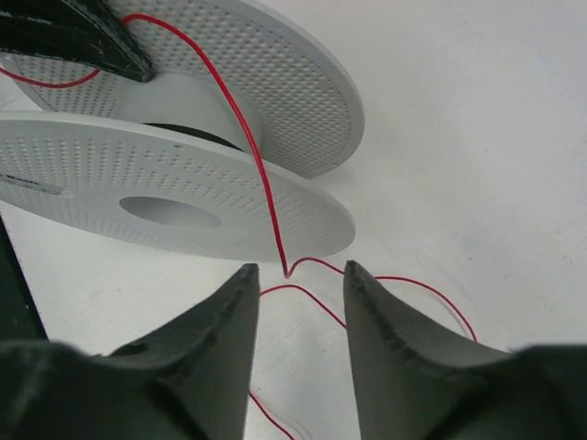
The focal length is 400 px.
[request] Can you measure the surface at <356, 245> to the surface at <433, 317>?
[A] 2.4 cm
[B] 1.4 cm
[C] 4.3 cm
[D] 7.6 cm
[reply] D
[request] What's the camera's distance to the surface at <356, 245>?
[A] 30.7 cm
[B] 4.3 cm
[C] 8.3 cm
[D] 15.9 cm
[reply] A
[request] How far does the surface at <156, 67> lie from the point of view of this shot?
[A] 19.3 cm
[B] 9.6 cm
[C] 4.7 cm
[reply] A
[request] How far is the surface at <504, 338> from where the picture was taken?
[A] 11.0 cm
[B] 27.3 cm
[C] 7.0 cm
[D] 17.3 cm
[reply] B
